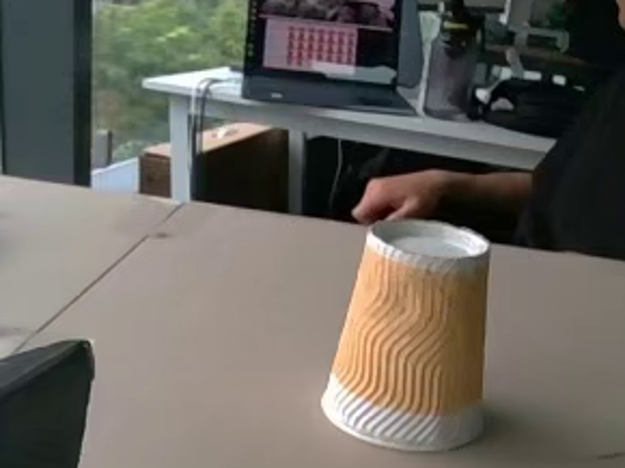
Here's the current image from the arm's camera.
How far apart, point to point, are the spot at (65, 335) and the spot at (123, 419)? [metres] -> 0.089
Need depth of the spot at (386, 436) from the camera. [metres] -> 0.358
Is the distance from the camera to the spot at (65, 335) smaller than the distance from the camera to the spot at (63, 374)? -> no
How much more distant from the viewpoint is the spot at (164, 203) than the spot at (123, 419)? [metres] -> 0.324
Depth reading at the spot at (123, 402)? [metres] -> 0.374
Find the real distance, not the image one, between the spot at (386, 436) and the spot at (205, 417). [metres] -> 0.079
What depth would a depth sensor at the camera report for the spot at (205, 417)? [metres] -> 0.369
